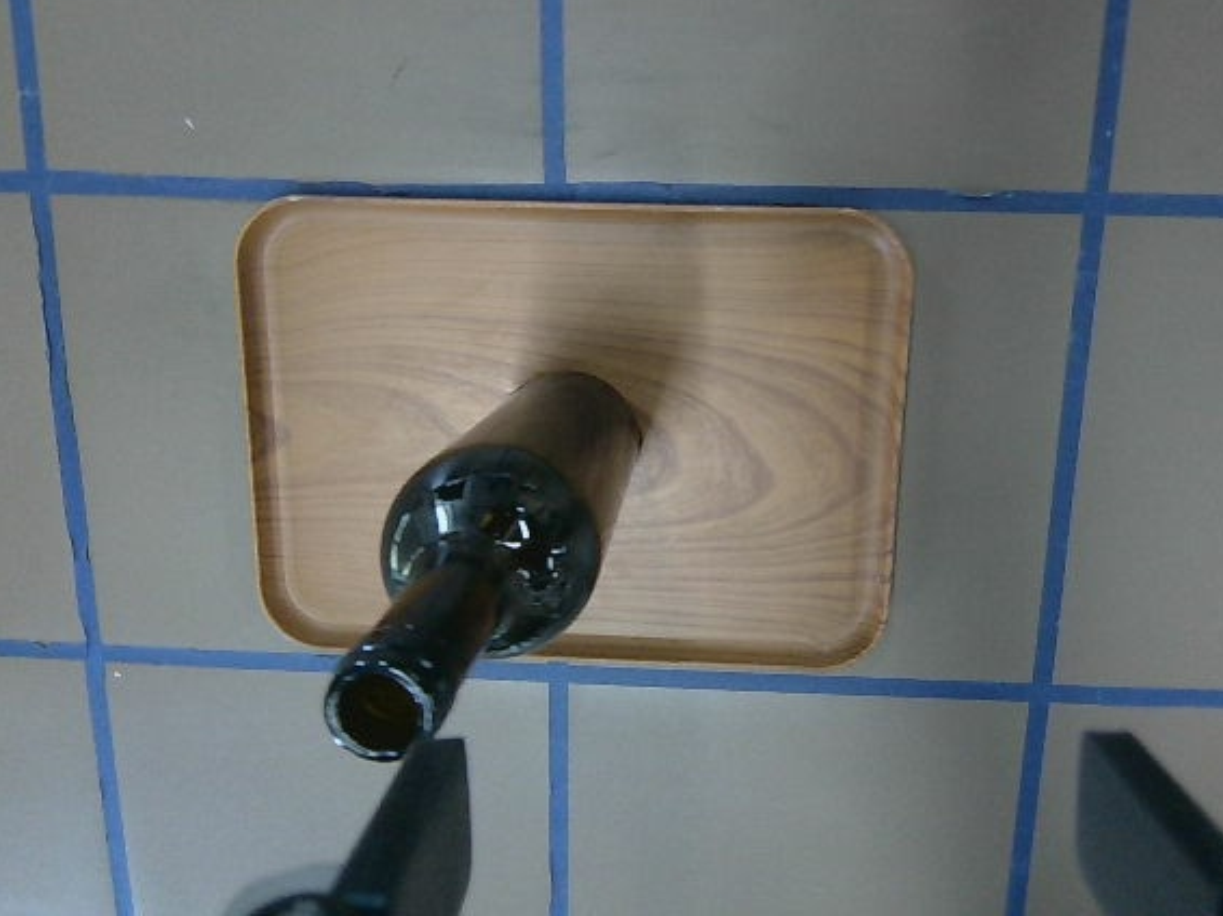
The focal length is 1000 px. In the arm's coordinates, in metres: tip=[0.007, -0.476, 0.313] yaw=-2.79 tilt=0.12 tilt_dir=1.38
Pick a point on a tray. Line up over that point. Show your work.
Tray: pixel (753, 327)
Where the gripper would land: (755, 387)
Offset right in the image ≈ 0.000 m
Offset up in the image ≈ 0.028 m
Image right, in the arm's axes = (cos(yaw), sin(yaw)) = (cos(-2.79), sin(-2.79)) = (-0.939, -0.344)
Image up, in the arm's axes = (-sin(yaw), cos(yaw)) = (0.344, -0.939)
Move = offset right × image right + offset up × image up = 0.000 × (-0.939, -0.344) + 0.028 × (0.344, -0.939) = (0.010, -0.026) m
New position = tip + move = (0.007, -0.476) + (0.010, -0.026) = (0.017, -0.502) m
Distance to move = √(0.010² + (-0.026)²) = 0.028 m
Lined up before the move (within 0.02 m)? 0.028 ≥ 0.02, so no
